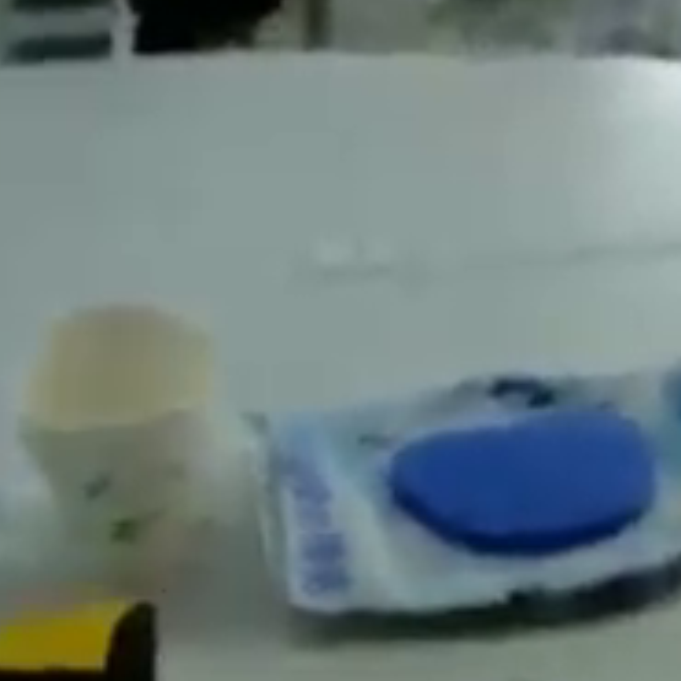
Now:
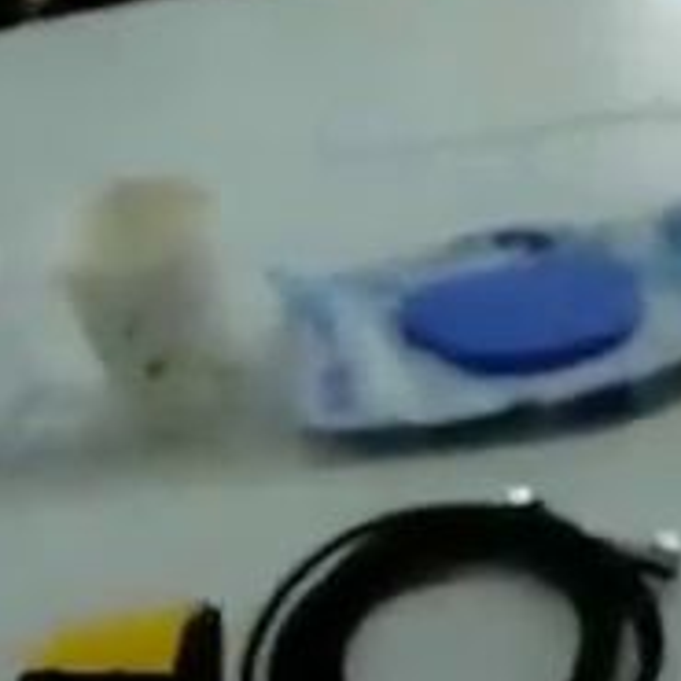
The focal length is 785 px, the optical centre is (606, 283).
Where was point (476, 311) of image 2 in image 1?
[474, 477]
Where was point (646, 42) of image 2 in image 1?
[655, 165]
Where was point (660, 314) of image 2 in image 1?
[670, 494]
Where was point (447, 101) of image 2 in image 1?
[442, 215]
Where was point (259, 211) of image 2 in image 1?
[239, 327]
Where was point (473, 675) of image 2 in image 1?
out of view
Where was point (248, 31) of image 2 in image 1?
[238, 109]
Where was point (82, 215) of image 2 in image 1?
[50, 340]
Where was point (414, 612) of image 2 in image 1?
out of view
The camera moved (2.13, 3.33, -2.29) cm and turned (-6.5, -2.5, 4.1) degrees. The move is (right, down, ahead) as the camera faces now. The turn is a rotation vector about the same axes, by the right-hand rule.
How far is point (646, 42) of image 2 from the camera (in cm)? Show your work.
Match in image 1: (655, 165)
Lens distortion: too large to triangulate
Depth ≈ 71.5 cm
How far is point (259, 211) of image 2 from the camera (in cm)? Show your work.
Match in image 1: (239, 327)
Lens distortion: too large to triangulate
Depth ≈ 40.9 cm
